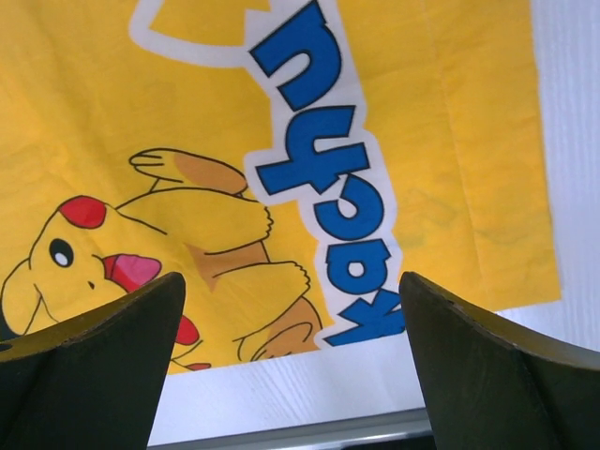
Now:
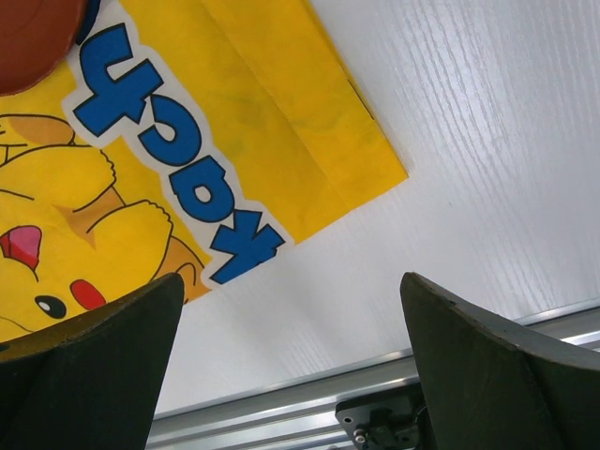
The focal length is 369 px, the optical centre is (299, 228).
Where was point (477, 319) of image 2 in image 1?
on the gripper
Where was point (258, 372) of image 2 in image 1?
[268, 417]
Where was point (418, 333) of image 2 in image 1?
on the gripper
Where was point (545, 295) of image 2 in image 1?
hidden
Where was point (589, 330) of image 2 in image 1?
hidden
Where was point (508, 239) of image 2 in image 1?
hidden
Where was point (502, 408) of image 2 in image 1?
on the gripper
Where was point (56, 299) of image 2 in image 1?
hidden
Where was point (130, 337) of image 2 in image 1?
on the gripper
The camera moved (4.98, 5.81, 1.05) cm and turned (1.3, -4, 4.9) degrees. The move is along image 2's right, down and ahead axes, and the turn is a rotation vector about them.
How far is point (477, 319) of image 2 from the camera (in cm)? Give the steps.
Match in image 1: it moves with the camera, so can't triangulate
Estimated depth ≈ 9.6 cm
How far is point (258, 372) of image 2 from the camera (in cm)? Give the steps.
Match in image 1: (268, 417)
Lens distortion: small
With the camera's turn undone = (268, 417) rotated by (-1.3, 4, -4.9) degrees = (310, 428)
Parallax in y = 428 − 372 = 56 px
Pixels from centre = 428 − 228 = 200 px
Depth = (focal length × move down − pixels from centre × move ahead) / parallax = (369 × 5.81 − 200 × 1.05) / 56 = (2143.89 − 210) / 56 = 1933.89 / 56 = 34.5 cm
